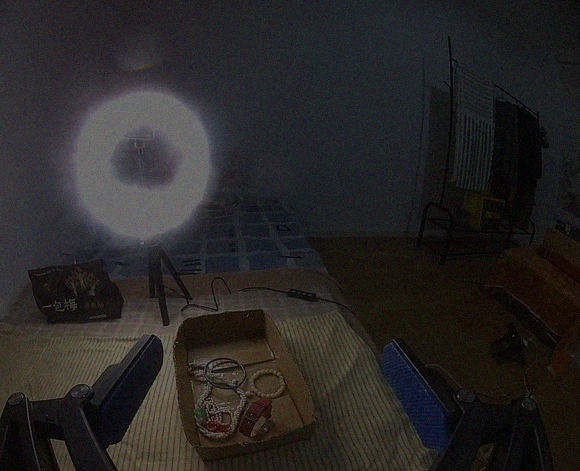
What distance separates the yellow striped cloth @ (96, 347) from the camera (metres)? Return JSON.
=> {"estimate_m": 0.40}
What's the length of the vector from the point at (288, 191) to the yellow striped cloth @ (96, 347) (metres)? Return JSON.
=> {"estimate_m": 1.62}
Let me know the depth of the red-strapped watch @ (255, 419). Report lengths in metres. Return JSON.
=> {"estimate_m": 0.27}
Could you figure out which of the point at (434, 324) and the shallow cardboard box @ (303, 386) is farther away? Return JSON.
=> {"estimate": "point at (434, 324)"}
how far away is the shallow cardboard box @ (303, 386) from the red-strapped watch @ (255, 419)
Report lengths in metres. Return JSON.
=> {"estimate_m": 0.09}
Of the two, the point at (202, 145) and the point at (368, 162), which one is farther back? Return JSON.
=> {"estimate": "point at (368, 162)"}
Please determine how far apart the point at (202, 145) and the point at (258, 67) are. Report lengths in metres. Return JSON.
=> {"estimate_m": 1.44}
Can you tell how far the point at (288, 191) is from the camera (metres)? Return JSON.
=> {"estimate_m": 1.88}
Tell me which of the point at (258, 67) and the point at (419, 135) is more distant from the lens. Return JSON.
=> {"estimate": "point at (419, 135)"}
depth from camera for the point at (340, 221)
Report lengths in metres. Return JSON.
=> {"estimate_m": 2.05}
